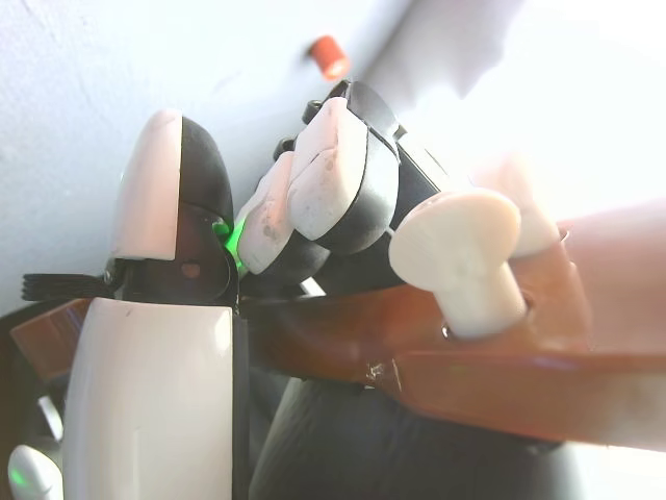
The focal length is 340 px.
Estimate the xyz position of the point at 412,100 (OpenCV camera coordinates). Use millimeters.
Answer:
(76, -201, 428)

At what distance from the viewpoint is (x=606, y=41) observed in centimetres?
28.2

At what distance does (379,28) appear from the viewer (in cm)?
36.7

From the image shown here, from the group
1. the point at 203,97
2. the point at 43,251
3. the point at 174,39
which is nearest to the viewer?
the point at 174,39

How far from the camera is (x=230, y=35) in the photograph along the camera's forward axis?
0.898 ft

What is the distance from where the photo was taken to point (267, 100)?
15.03 inches

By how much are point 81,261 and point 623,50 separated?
2.310 ft

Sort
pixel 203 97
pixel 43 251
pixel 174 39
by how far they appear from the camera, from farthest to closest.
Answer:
pixel 43 251 > pixel 203 97 > pixel 174 39

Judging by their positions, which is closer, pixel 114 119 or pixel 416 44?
pixel 114 119

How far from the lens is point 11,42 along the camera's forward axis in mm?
191

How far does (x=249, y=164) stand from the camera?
1.655 ft

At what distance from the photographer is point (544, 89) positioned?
13.01 inches

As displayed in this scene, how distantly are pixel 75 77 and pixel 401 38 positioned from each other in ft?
1.060

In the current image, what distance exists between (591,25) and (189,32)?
327 millimetres

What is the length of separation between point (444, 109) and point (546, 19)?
13.2 centimetres

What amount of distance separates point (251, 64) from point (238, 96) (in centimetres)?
4.2

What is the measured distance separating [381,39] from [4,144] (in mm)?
370

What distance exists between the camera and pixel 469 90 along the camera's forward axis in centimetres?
37.4

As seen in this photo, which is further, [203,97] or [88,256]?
[88,256]

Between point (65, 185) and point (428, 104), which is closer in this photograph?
point (65, 185)

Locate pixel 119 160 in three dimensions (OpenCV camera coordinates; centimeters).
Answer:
(-23.7, -10.0, 34.0)

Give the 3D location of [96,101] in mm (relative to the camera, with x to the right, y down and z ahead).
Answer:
(-202, -124, 261)

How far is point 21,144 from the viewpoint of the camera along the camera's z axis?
258 millimetres
